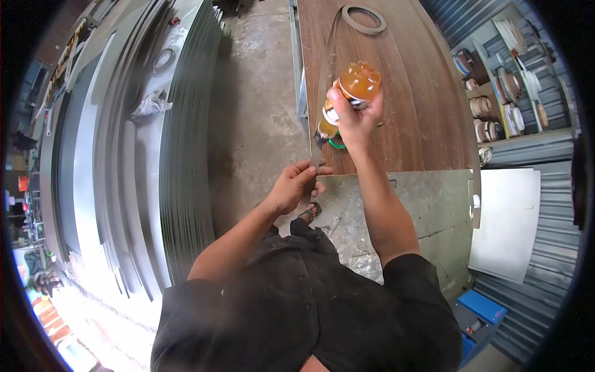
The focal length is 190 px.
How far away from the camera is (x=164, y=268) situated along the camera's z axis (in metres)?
0.760

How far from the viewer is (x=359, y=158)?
0.985 feet

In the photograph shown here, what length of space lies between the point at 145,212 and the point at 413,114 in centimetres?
130.4

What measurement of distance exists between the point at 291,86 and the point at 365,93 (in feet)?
4.557

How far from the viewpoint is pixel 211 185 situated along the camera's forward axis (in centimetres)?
135.7

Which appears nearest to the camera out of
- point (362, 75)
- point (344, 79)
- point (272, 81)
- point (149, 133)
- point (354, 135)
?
point (362, 75)

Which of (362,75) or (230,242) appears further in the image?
(230,242)

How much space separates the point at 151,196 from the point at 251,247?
75.5 cm

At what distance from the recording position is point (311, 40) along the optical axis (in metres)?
0.565

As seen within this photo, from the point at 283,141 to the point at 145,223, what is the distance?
42.37 inches

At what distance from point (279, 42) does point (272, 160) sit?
3.866 ft

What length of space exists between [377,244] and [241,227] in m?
0.267

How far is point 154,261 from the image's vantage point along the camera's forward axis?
74.0cm

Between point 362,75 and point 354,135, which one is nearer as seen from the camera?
point 362,75

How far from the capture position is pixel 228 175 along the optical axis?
1.367 metres

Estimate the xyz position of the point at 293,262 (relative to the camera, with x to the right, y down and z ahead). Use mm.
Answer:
(-7, 165, 366)

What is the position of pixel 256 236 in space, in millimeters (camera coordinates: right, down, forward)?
(-80, 106, 356)

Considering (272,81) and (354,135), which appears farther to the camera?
(272,81)

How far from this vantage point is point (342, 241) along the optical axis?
4.683 feet

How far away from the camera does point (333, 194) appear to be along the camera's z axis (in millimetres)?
1421

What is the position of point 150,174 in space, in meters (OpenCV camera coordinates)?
(-0.737, -0.040, 0.746)

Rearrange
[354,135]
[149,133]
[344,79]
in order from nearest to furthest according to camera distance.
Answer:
1. [344,79]
2. [354,135]
3. [149,133]

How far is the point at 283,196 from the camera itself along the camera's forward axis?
0.365 meters
